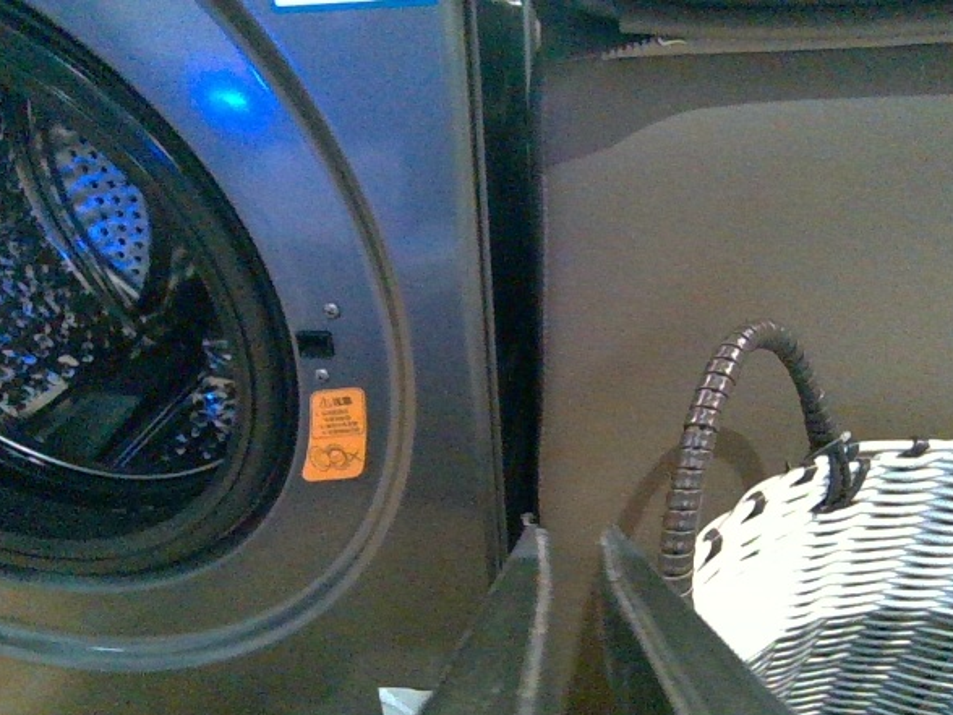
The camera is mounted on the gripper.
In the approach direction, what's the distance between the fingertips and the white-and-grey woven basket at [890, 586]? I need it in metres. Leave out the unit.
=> 0.177
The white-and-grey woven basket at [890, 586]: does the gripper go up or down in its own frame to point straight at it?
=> down
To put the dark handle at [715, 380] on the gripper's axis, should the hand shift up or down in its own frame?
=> down
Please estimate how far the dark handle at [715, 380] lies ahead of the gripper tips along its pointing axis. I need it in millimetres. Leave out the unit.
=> 114
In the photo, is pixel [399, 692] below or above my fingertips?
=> below
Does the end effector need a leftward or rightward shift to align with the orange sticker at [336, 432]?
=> left
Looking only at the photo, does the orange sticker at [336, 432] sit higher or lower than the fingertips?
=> higher
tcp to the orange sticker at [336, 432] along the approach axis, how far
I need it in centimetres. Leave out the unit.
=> 22.1
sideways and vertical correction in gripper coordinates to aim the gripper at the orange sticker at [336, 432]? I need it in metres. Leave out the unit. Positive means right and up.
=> (-0.100, -0.124)
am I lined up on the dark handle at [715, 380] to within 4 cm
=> no
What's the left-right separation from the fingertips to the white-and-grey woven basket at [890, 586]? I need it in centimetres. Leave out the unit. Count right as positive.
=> 20.4
